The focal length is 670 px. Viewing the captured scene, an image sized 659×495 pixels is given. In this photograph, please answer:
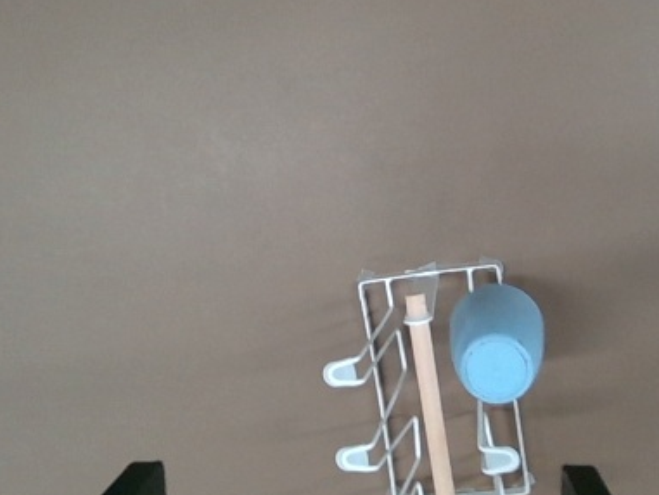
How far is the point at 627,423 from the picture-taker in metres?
0.610

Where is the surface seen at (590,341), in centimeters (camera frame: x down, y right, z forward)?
(8.9, 24.6, 60.7)

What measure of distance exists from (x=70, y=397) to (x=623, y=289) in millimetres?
564

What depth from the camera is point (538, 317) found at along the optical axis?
50.6cm

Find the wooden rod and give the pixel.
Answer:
(435, 452)

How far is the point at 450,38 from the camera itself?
1.960ft

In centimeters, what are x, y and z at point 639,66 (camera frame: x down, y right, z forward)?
(-16.1, 27.4, 56.7)

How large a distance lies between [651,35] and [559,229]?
0.618 ft

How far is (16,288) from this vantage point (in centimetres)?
71.6

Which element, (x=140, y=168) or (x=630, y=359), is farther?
(x=140, y=168)

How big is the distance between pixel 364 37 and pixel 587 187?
0.246 metres

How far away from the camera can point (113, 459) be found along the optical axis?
72.2 cm

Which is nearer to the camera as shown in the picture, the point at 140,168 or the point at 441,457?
the point at 441,457

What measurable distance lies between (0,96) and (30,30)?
2.79 inches

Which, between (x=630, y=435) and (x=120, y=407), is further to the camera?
(x=120, y=407)

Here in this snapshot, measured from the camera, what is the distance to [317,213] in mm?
644

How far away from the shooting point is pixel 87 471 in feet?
2.394

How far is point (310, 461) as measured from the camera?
0.679m
